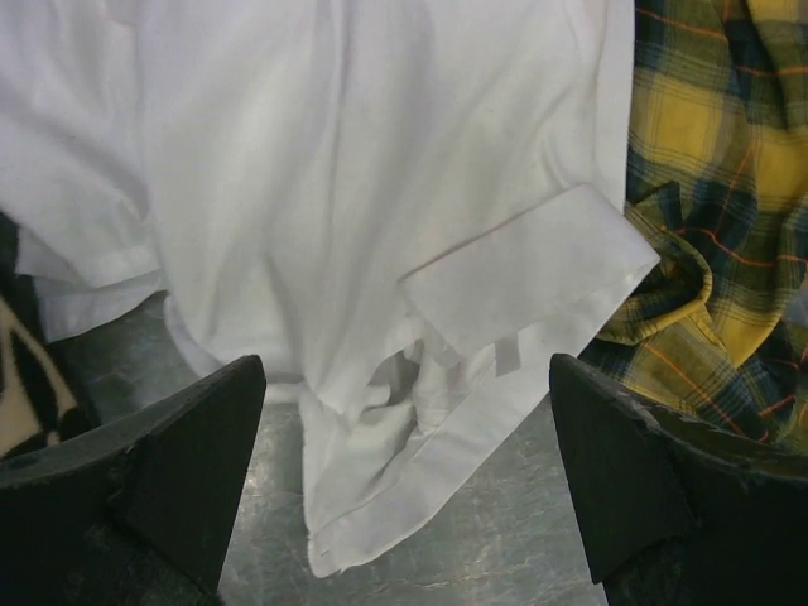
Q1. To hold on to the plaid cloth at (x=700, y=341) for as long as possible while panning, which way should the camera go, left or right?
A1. Right.

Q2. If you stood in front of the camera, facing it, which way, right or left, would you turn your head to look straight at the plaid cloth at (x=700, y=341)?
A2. Left.

